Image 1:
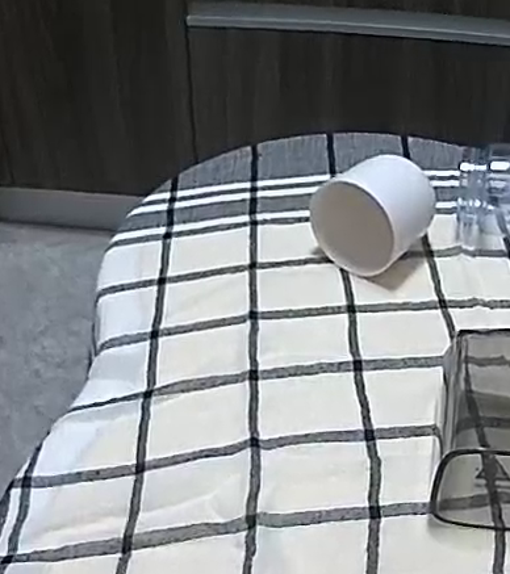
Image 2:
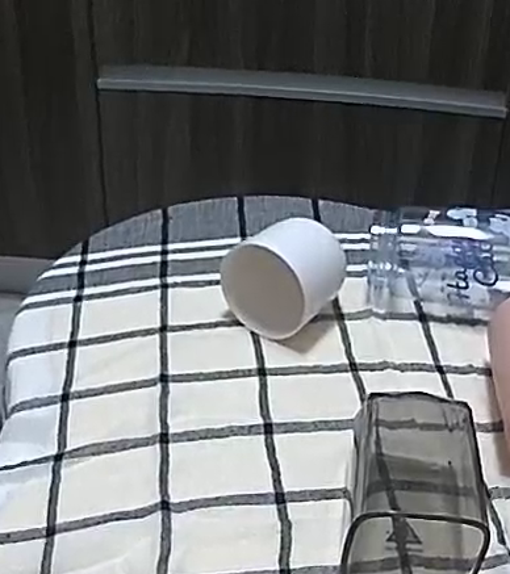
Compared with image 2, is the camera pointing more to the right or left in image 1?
left
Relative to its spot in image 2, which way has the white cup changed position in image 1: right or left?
right
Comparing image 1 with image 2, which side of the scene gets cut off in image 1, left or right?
right
